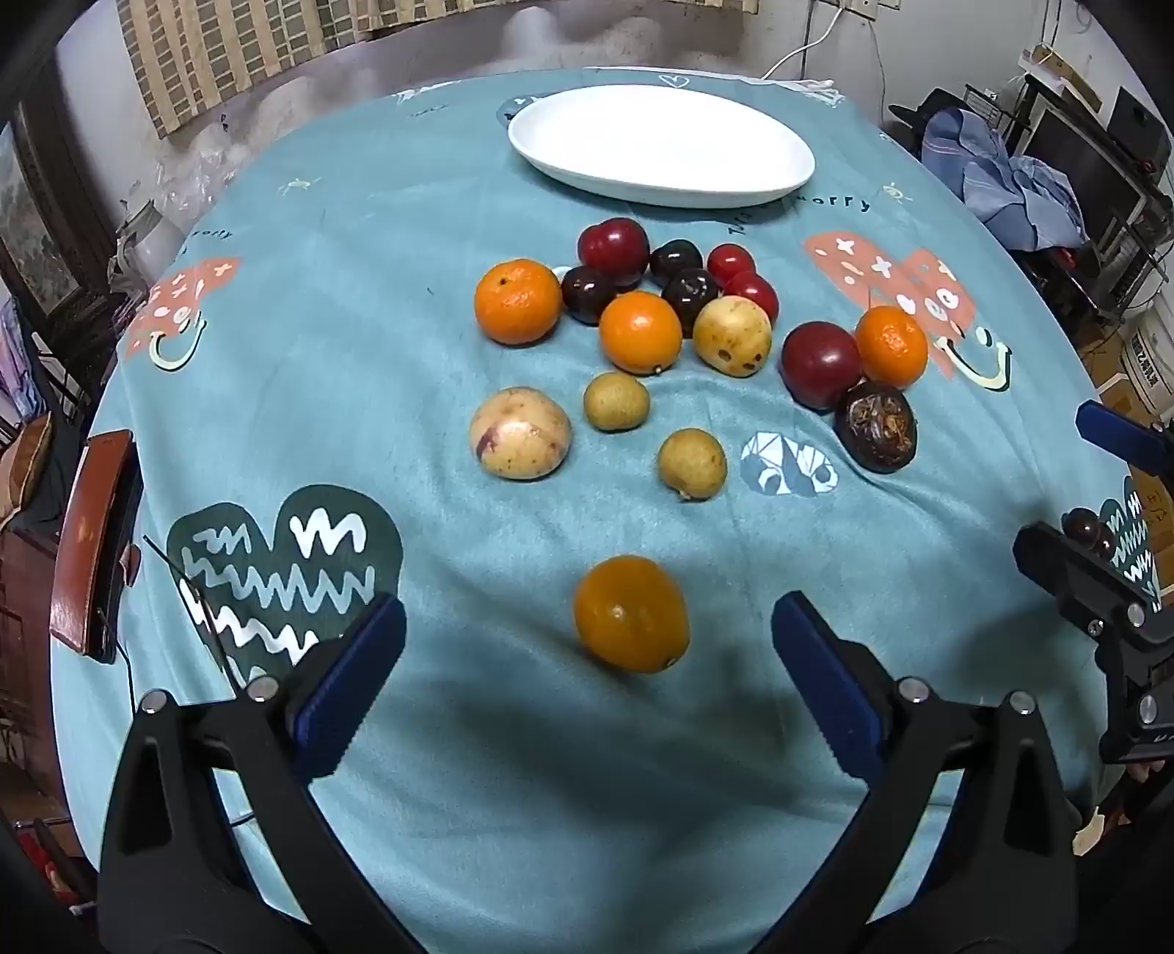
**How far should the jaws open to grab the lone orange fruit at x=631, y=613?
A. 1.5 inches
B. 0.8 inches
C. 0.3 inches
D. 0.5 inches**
A.

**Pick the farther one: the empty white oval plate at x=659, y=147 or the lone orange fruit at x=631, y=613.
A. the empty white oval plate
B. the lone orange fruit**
A.

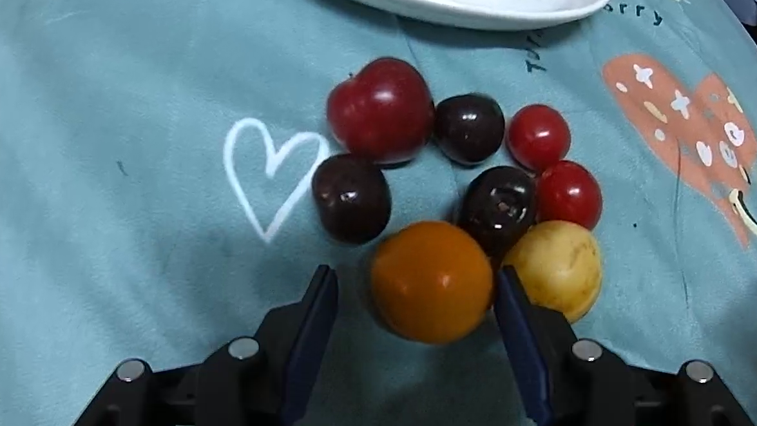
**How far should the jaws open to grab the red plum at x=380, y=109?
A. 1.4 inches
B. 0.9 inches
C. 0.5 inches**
A.

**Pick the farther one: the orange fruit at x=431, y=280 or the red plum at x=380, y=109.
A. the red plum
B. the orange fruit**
A.

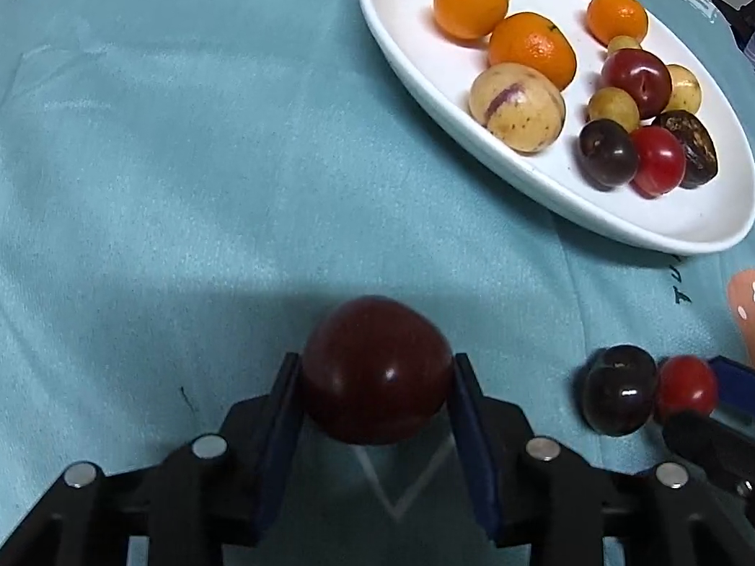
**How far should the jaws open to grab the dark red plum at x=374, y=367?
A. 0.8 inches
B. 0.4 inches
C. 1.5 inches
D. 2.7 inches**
C.

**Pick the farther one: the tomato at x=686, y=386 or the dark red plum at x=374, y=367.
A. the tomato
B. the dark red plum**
A.

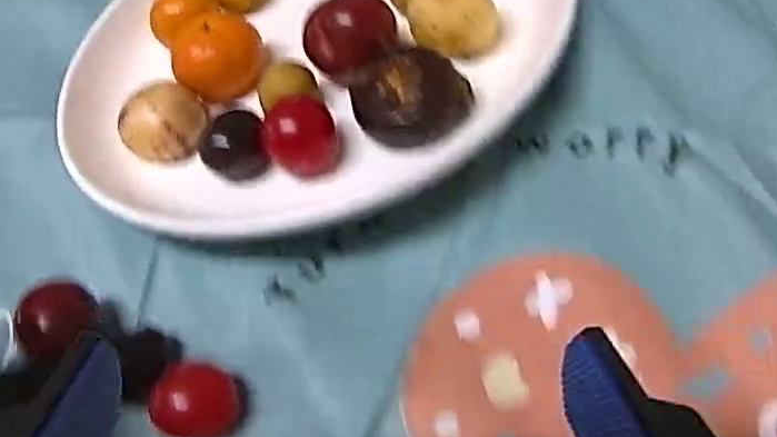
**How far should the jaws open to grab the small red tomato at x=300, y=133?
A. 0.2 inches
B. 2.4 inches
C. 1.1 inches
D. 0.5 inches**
C.

